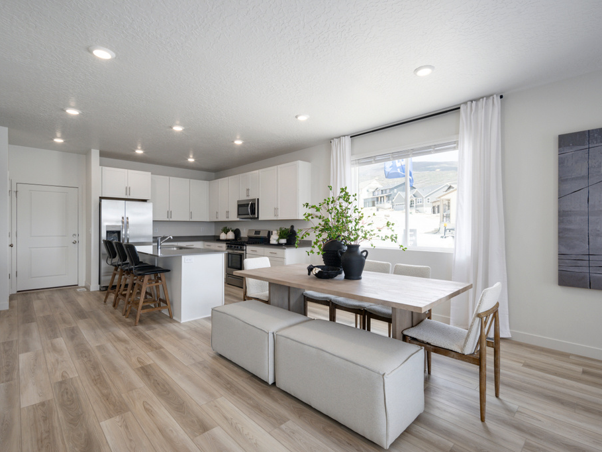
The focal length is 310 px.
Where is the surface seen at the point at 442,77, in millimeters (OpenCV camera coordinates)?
(1312, -1376, 2832)

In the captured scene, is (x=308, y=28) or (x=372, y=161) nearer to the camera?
(x=308, y=28)

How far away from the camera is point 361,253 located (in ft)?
8.38

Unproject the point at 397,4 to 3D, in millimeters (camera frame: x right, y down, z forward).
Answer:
(602, -1374, 1898)

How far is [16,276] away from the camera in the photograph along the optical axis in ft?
17.4

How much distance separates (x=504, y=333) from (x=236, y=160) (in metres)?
5.46

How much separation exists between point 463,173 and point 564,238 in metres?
1.14

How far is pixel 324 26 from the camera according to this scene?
211 centimetres

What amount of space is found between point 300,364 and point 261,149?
430 cm

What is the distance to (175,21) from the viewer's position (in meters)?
2.06

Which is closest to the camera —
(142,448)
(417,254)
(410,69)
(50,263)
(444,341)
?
(142,448)

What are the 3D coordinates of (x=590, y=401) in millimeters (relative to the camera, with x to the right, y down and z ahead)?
(1975, 1196, 2071)

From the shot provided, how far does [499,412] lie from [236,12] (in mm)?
3073

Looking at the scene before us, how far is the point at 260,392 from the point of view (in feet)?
7.22

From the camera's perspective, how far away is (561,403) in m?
2.04

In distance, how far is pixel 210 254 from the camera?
408cm

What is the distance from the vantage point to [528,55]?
2.46 meters

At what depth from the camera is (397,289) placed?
2153mm

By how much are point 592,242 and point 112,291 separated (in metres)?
6.39

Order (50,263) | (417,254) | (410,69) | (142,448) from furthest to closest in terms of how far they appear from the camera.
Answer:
(50,263)
(417,254)
(410,69)
(142,448)

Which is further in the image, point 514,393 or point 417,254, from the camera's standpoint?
point 417,254

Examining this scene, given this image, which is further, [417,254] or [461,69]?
[417,254]

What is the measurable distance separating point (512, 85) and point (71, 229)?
7151 mm
